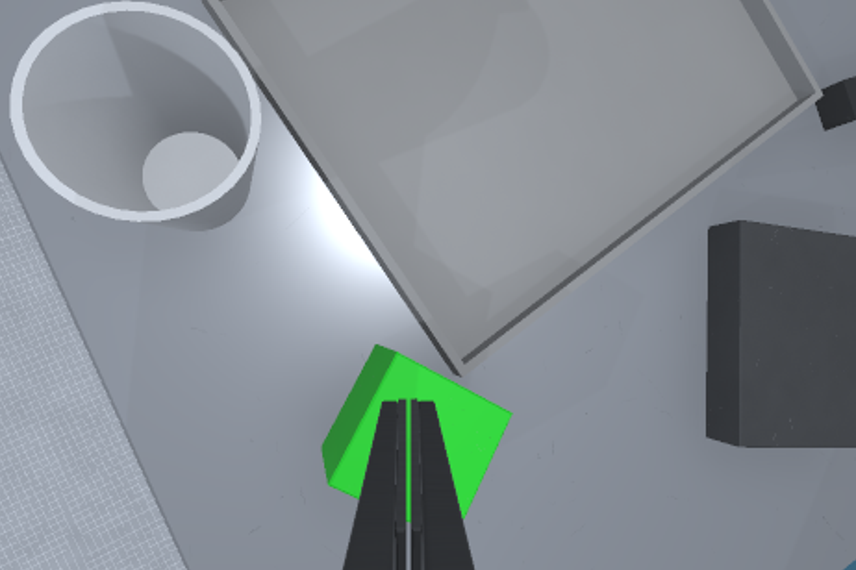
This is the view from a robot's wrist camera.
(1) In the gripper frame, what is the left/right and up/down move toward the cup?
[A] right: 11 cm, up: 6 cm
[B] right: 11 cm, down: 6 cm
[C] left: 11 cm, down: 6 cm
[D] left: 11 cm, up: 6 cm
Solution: [D] left: 11 cm, up: 6 cm
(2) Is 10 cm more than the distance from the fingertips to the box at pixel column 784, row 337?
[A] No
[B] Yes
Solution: [A] No
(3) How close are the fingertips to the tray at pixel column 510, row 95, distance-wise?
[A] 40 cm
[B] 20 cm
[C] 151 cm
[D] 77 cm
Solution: [B] 20 cm
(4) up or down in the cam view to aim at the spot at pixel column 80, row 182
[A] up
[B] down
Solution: [A] up
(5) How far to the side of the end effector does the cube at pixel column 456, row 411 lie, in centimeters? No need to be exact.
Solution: Right: 2 cm
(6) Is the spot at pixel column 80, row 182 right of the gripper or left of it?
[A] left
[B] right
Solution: [A] left
